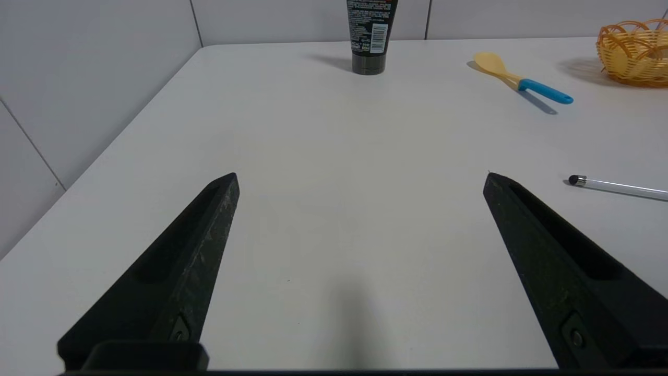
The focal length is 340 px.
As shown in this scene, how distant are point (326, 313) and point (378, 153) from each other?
0.568 feet

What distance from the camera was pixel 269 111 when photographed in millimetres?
402

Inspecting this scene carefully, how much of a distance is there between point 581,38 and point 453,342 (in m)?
0.651

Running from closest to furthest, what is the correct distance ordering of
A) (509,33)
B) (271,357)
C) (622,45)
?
(271,357), (622,45), (509,33)

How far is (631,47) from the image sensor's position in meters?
0.403

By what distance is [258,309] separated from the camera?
0.673 ft

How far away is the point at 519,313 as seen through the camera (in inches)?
7.78

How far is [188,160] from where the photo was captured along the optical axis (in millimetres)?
329

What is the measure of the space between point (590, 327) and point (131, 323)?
9.6cm

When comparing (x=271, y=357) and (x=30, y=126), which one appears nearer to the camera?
(x=271, y=357)

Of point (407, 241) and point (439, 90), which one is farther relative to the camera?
point (439, 90)

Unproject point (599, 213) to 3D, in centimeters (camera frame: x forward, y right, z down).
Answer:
(25.9, 20.7, 1.8)

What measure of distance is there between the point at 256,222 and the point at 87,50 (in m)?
0.265

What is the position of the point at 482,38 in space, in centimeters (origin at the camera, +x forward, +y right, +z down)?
(60.0, 26.9, -27.3)

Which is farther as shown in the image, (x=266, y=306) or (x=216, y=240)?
(x=266, y=306)

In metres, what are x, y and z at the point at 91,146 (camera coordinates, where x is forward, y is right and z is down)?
(0.345, -0.251, -0.045)

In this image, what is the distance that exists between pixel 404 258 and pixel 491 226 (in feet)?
0.242

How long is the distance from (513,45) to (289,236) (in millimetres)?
544

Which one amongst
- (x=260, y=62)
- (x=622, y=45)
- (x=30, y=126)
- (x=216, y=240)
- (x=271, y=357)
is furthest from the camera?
(x=260, y=62)

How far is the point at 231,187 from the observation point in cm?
11.7

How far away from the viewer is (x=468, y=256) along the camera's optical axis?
230 mm

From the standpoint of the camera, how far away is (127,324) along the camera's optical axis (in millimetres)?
64

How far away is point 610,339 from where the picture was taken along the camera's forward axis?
68mm
